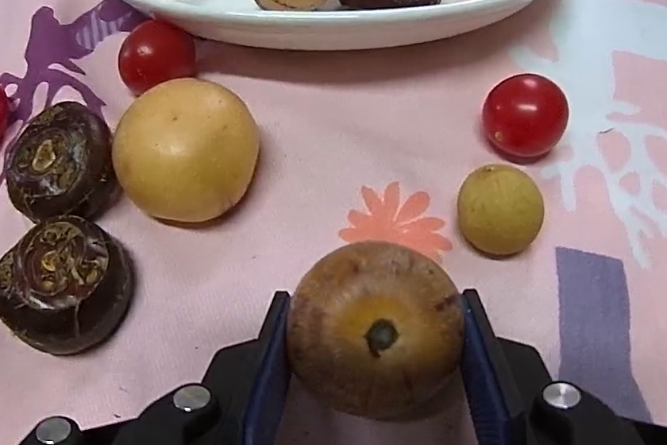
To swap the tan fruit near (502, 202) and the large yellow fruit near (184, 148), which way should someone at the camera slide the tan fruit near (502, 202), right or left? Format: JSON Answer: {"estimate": "left"}
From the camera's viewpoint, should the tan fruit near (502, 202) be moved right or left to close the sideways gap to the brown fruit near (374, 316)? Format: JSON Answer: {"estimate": "left"}
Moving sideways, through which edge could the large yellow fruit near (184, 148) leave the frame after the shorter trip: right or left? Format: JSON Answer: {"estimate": "left"}
